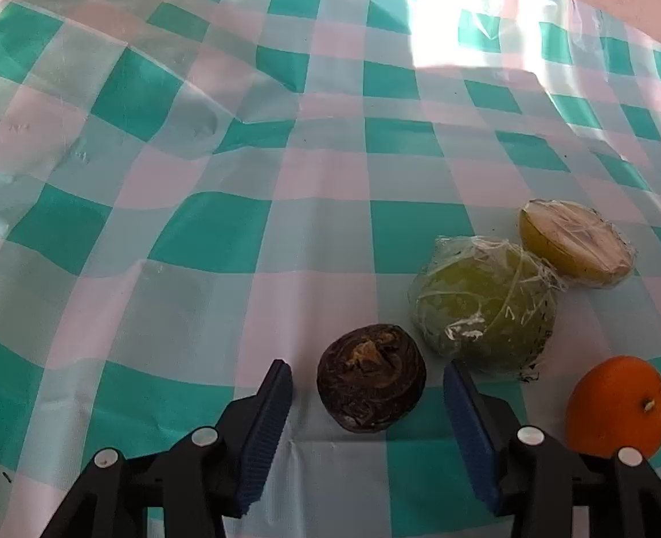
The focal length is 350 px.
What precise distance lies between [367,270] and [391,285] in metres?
0.014

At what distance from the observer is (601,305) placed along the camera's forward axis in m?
0.144

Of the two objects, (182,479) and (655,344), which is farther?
(655,344)

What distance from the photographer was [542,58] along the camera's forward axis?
327 mm

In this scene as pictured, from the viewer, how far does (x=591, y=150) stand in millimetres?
265

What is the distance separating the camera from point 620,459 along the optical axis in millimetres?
52

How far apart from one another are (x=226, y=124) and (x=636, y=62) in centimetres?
54.4

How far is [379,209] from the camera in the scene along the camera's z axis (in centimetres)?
19.3

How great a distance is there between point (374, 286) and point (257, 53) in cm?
27.8

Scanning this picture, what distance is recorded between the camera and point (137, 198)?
205 mm

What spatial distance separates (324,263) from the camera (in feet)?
0.547

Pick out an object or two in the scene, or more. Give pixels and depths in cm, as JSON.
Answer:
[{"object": "orange", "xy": [618, 407], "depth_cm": 7.9}, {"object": "plastic-wrapped green fruit", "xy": [486, 306], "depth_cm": 11.3}, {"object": "dark brown round fruit", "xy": [371, 376], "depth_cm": 10.7}, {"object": "checked tablecloth", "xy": [199, 226], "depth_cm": 18.2}]

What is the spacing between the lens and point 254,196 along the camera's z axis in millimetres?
202

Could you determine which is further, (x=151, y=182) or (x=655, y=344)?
(x=151, y=182)

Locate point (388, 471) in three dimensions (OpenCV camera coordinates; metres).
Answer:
(0.018, 0.068, 0.103)

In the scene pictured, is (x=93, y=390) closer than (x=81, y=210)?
Yes

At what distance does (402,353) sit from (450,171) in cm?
15.6

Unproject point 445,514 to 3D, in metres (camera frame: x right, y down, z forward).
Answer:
(0.036, 0.081, 0.091)
